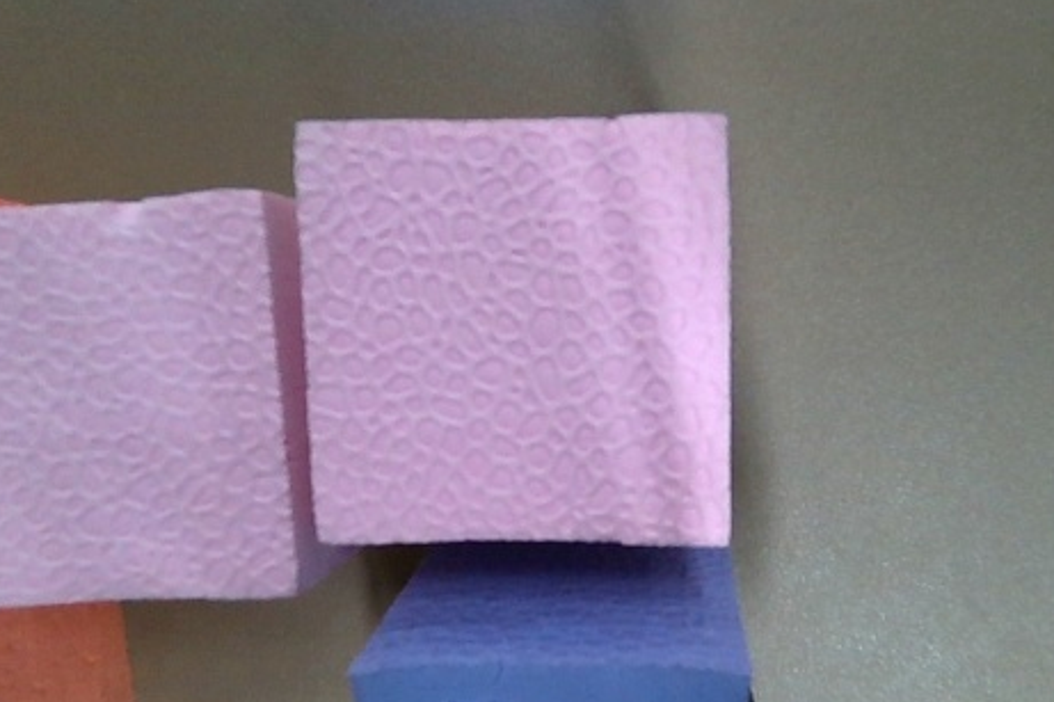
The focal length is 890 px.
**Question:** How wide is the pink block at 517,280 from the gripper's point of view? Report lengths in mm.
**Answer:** 59 millimetres

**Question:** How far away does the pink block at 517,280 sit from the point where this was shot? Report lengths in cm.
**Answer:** 12.2 centimetres

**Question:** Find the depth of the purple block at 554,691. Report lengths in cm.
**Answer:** 11.9 centimetres

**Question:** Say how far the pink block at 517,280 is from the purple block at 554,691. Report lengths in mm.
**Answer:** 56 millimetres

